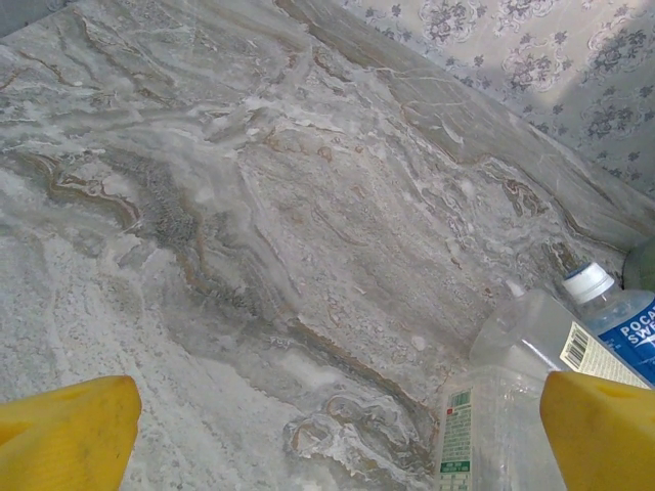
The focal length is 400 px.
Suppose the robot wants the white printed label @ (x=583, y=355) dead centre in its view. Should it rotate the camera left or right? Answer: Right
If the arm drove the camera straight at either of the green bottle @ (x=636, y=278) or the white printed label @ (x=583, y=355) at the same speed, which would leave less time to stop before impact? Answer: The white printed label
